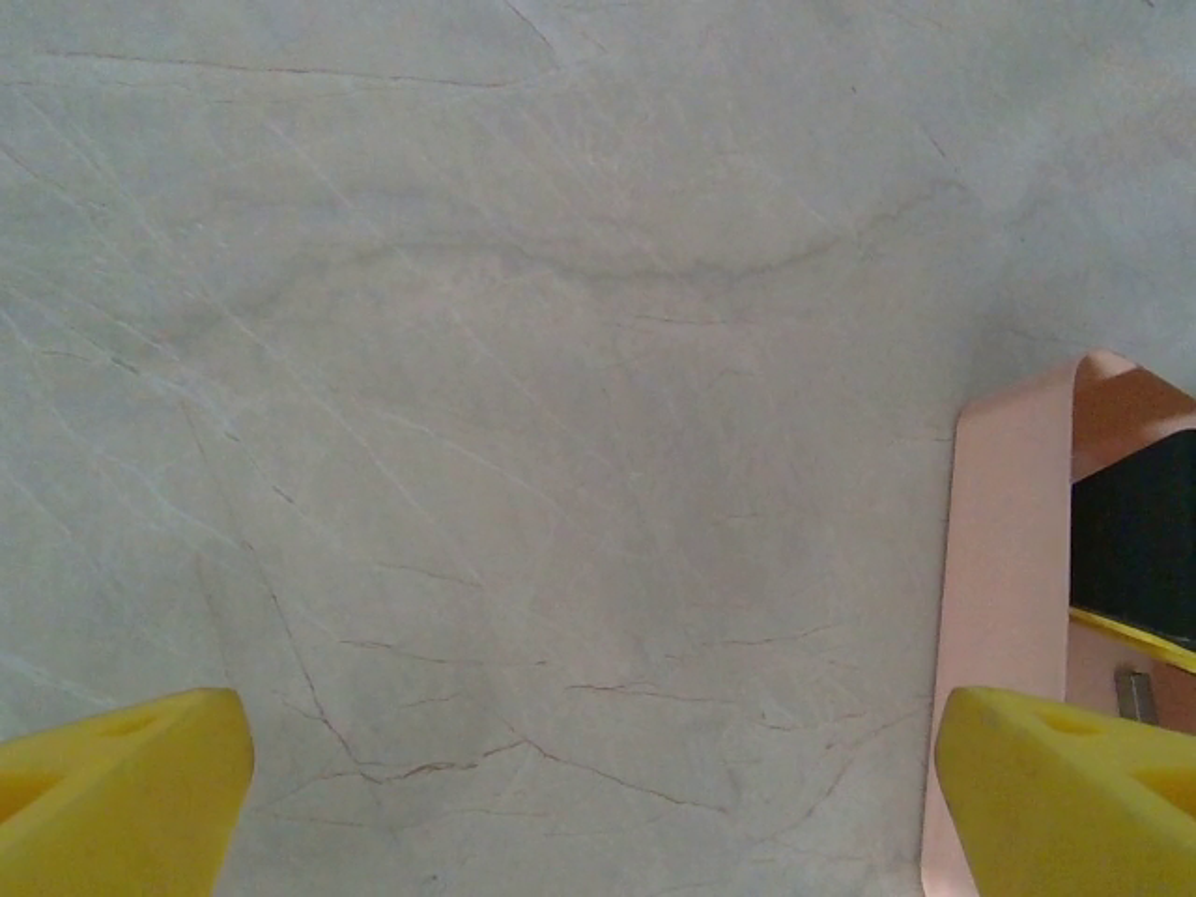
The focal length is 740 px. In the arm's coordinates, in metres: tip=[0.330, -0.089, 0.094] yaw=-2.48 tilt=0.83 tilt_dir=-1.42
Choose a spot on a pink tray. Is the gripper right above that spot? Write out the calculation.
Pink tray: at (1028, 440)
Where the gripper would land: (425, 690)
Error right in the picture ≈ 0.168 m
Error up in the picture ≈ 0.067 m
Picture right, in the arm's axes = (cos(yaw), sin(yaw)) = (cos(-2.48), sin(-2.48)) = (-0.789, -0.614)
Picture up, in the arm's axes = (-sin(yaw), cos(yaw)) = (0.614, -0.789)
Move = error right · picture right + error up · picture up = 0.168 · (-0.789, -0.614) + 0.067 · (0.614, -0.789) = (-0.091, -0.156) m
Target = tip + move = (0.330, -0.089) + (-0.091, -0.156) = (0.239, -0.245) m
Distance to move = √((-0.091)² + (-0.156)²) = 0.181 m
Lined up (within 0.02 m)? 0.181 ≥ 0.02, so no
